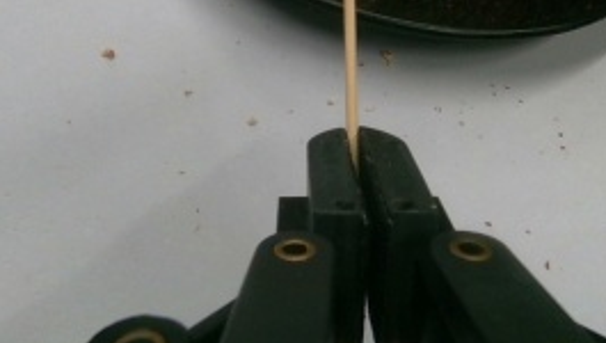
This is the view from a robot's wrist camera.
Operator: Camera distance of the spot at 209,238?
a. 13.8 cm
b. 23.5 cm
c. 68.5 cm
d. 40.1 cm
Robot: a.
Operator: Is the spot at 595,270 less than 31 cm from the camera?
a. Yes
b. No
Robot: a.
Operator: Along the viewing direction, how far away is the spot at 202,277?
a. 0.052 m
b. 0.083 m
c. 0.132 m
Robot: c.
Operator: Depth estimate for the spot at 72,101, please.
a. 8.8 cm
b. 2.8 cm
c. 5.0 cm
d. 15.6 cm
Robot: d.
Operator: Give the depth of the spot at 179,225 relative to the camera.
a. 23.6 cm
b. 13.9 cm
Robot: b.
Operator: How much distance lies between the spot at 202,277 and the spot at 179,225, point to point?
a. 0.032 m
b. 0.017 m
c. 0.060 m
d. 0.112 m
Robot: b.
